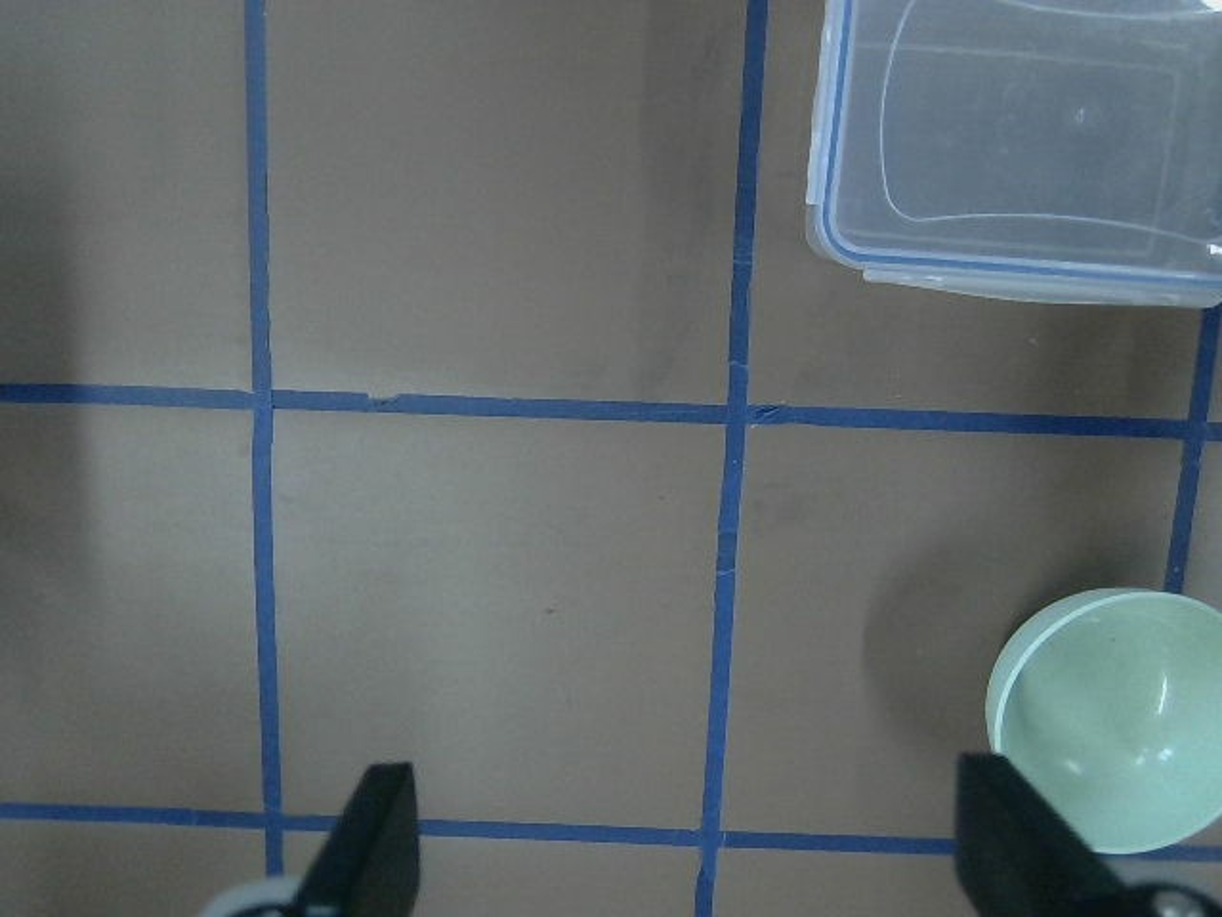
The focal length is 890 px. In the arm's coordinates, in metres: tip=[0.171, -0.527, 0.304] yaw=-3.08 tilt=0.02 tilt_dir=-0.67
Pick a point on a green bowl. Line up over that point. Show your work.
Green bowl: at (1104, 686)
Spot straight below the gripper: (647, 509)
Offset right in the image ≈ 0.244 m
Offset up in the image ≈ -0.103 m
Image right, in the arm's axes = (cos(yaw), sin(yaw)) = (cos(-3.08), sin(-3.08)) = (-0.998, -0.062)
Image up, in the arm's axes = (-sin(yaw), cos(yaw)) = (0.062, -0.998)
Move = offset right * image right + offset up * image up = 0.244 * (-0.998, -0.062) + (-0.103) * (0.062, -0.998) = (-0.250, 0.088) m
Goal = tip + move = (0.171, -0.527) + (-0.250, 0.088) = (-0.079, -0.439) m
Distance to move = sqrt((-0.250)^2 + 0.088^2) = 0.265 m
Lined up already (within 0.02 m)? 0.265 >= 0.02, so no
